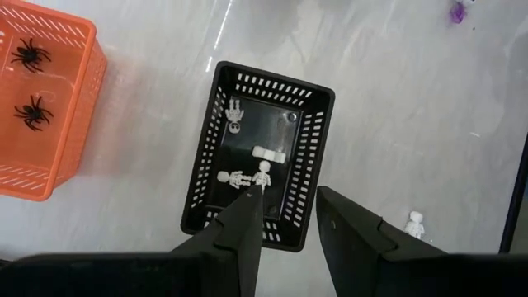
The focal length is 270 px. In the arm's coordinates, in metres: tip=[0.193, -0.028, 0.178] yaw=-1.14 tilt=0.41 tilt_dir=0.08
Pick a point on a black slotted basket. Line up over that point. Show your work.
Black slotted basket: at (274, 96)
Going straight down, the gripper lands at: (251, 175)
Offset right in the picture: about 0.021 m
Offset up in the picture: about 0.082 m
Picture right, in the arm's axes = (cos(yaw), sin(yaw)) = (cos(-1.14), sin(-1.14)) = (0.418, -0.909)
Picture up, in the arm's axes = (-sin(yaw), cos(yaw)) = (0.909, 0.418)
Move = offset right * picture right + offset up * picture up = 0.021 * (0.418, -0.909) + 0.082 * (0.909, 0.418) = (0.083, 0.015) m
Target = tip + move = (0.193, -0.028) + (0.083, 0.015) = (0.276, -0.013) m
Length of the move = sqrt(0.083^2 + 0.015^2) = 0.084 m
Lined up before moving (within 0.02 m)? 0.084 >= 0.02, so no
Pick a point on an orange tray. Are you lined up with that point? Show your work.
Orange tray: at (41, 153)
Going straight down, the gripper lands at: (251, 175)
Offset right in the picture: about -0.206 m
Offset up in the picture: about 0.022 m
Picture right, in the arm's axes = (cos(yaw), sin(yaw)) = (cos(-1.14), sin(-1.14)) = (0.418, -0.909)
Picture up, in the arm's axes = (-sin(yaw), cos(yaw)) = (0.909, 0.418)
Move = offset right * picture right + offset up * picture up = -0.206 * (0.418, -0.909) + 0.022 * (0.909, 0.418) = (-0.066, 0.196) m
Target = tip + move = (0.193, -0.028) + (-0.066, 0.196) = (0.127, 0.168) m
Length of the move = sqrt((-0.066)^2 + 0.196^2) = 0.207 m
Lined up (within 0.02 m)? 0.207 >= 0.02, so no
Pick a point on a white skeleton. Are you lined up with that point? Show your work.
White skeleton: at (233, 112)
Going straight down, the gripper lands at: (251, 175)
Offset right in the picture: about -0.020 m
Offset up in the picture: about 0.065 m
Picture right, in the arm's axes = (cos(yaw), sin(yaw)) = (cos(-1.14), sin(-1.14)) = (0.418, -0.909)
Picture up, in the arm's axes = (-sin(yaw), cos(yaw)) = (0.909, 0.418)
Move = offset right * picture right + offset up * picture up = -0.020 * (0.418, -0.909) + 0.065 * (0.909, 0.418) = (0.051, 0.045) m
Target = tip + move = (0.193, -0.028) + (0.051, 0.045) = (0.244, 0.017) m
Length of the move = sqrt(0.051^2 + 0.045^2) = 0.068 m
Lined up (within 0.02 m)? 0.068 >= 0.02, so no
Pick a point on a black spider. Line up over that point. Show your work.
Black spider: at (31, 115)
Going straight down, the gripper lands at: (251, 175)
Offset right in the picture: about -0.214 m
Offset up in the picture: about 0.060 m
Picture right, in the arm's axes = (cos(yaw), sin(yaw)) = (cos(-1.14), sin(-1.14)) = (0.418, -0.909)
Picture up, in the arm's axes = (-sin(yaw), cos(yaw)) = (0.909, 0.418)
Move = offset right * picture right + offset up * picture up = -0.214 * (0.418, -0.909) + 0.060 * (0.909, 0.418) = (-0.035, 0.220) m
Target = tip + move = (0.193, -0.028) + (-0.035, 0.220) = (0.158, 0.192) m
Length of the move = sqrt((-0.035)^2 + 0.220^2) = 0.223 m
Lined up before moving (within 0.02 m)? 0.223 >= 0.02, so no
